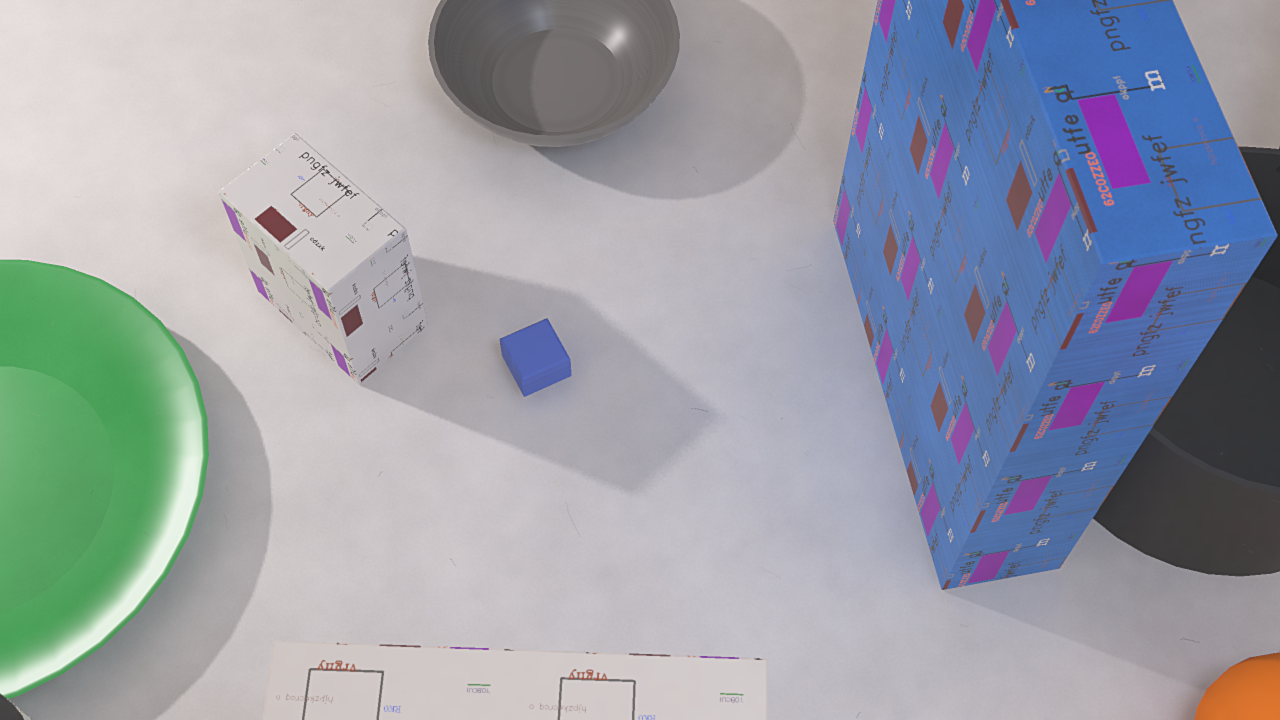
How wide must the gripper open to fit around the block at (535,357) in metres? Just the number.
0.027
